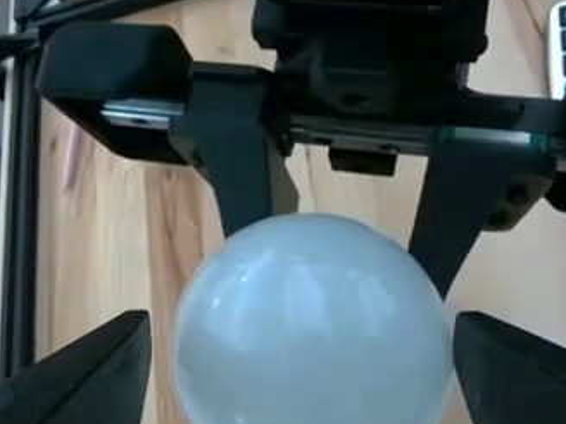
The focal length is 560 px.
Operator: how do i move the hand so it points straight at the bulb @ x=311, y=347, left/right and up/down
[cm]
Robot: 0.1 cm right and 0.3 cm down
